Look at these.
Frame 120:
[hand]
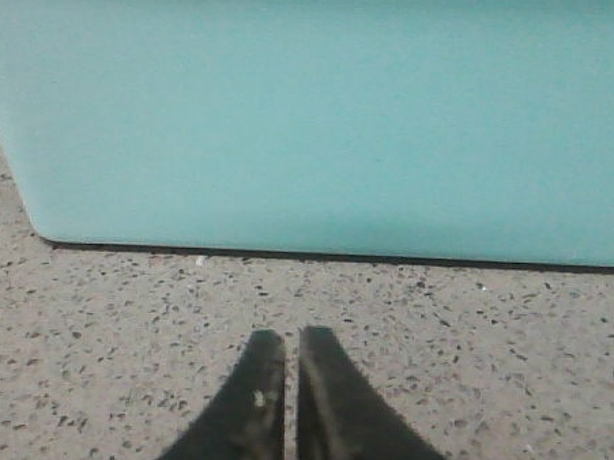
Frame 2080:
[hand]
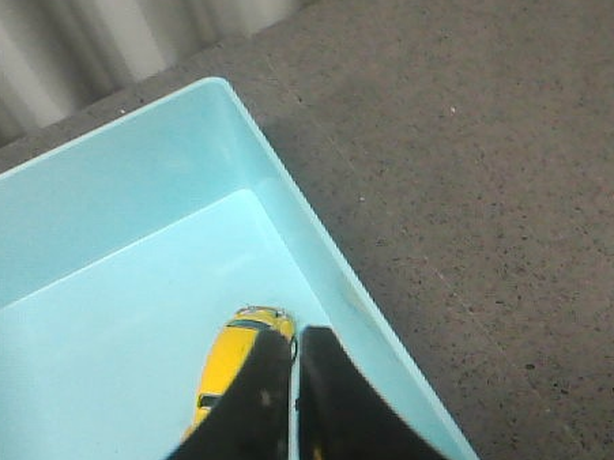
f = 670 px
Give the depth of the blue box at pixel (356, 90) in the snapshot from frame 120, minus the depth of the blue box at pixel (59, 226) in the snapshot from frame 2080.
-26.8 centimeters
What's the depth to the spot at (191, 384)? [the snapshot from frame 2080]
40.5 centimeters
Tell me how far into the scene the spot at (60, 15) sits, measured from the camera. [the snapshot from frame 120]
16.1 centimeters
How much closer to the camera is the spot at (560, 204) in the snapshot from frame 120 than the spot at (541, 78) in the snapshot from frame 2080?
33.4 centimeters
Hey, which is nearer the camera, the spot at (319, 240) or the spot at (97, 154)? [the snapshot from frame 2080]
The spot at (319, 240)
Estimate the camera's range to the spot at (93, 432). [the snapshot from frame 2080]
39.7 centimeters
